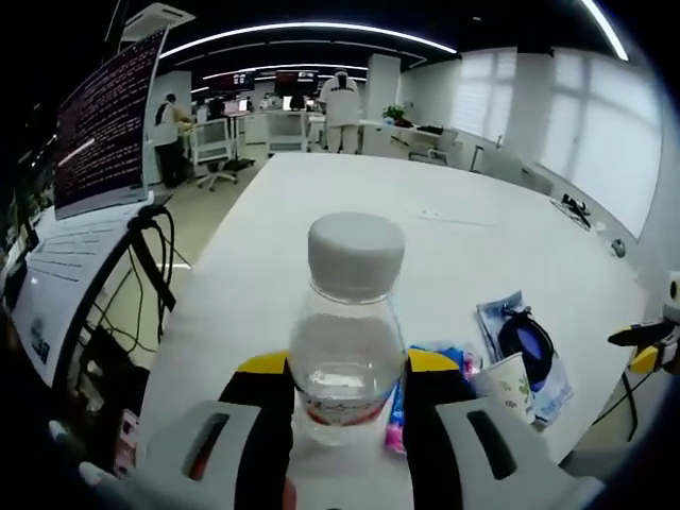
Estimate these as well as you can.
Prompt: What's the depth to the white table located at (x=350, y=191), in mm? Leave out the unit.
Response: 599

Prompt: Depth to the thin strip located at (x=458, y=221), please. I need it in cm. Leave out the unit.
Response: 52.5

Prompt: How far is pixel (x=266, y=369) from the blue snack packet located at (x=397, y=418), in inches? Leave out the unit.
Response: 6.6

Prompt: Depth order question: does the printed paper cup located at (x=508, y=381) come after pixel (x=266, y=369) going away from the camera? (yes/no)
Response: yes

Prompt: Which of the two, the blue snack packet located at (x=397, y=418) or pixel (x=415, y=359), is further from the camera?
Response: blue snack packet located at (x=397, y=418)

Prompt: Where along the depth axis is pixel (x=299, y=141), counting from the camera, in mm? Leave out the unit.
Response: 2290

